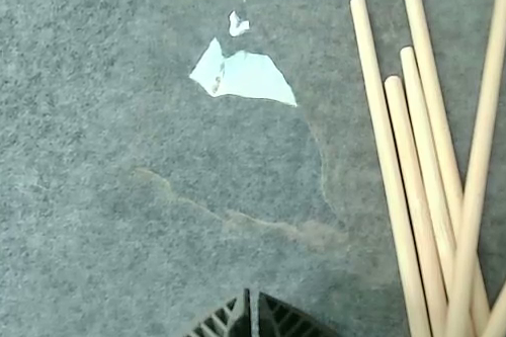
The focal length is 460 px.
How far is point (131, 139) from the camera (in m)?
0.181
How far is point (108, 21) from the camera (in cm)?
19.7
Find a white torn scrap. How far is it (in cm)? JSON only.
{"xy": [246, 75], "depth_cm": 17.6}
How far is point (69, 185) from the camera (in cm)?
18.2
